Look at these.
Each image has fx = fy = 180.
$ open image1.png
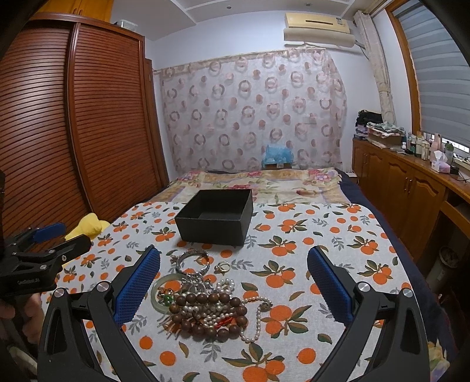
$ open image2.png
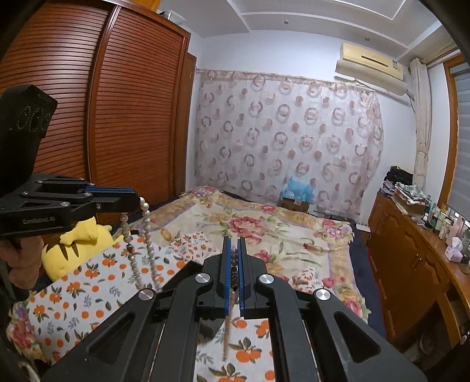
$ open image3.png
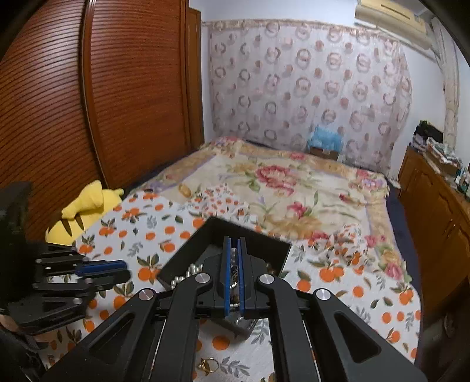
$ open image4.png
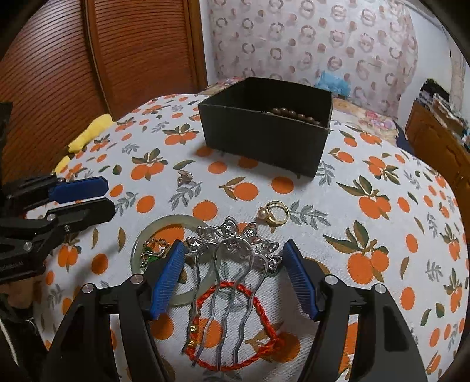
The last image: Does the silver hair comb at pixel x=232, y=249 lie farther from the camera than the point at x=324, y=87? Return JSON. {"estimate": false}
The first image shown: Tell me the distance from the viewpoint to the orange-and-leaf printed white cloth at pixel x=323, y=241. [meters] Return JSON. {"estimate_m": 0.295}
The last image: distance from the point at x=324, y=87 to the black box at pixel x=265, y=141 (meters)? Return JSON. {"estimate_m": 1.905}
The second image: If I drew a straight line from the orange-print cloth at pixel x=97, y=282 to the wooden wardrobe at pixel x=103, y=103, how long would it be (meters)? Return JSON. {"estimate_m": 0.858}
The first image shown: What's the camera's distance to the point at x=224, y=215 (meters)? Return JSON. {"estimate_m": 0.422}
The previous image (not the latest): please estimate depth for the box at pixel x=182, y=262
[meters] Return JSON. {"estimate_m": 0.233}
